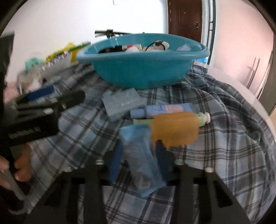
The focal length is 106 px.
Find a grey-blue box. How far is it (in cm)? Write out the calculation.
Position in the image: (122, 103)
Edges: (105, 109), (141, 97)
Size in pixels = √((141 − 105)² + (109 − 97)²) = 38 px
True size ≈ 6.2 cm
Depth = focal length × true size / size in pixels = 106 × 6.2 / 38 = 17.3 cm
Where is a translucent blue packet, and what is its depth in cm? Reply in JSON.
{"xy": [142, 168], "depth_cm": 9.8}
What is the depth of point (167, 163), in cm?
7.7
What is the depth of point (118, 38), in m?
0.320
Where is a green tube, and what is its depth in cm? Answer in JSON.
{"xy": [203, 118], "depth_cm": 13.4}
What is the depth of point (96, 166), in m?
0.072
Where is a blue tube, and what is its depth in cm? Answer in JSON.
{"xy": [162, 110], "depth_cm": 16.2}
